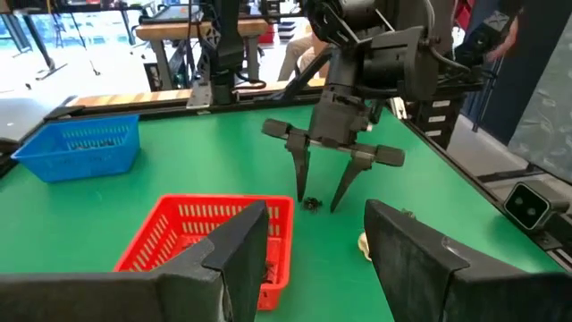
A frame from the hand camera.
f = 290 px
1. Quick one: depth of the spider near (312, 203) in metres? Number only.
0.394
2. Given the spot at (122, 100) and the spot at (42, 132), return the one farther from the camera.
spot at (122, 100)
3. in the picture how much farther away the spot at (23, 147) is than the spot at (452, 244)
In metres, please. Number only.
0.360
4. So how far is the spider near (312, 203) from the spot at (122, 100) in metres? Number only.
0.574
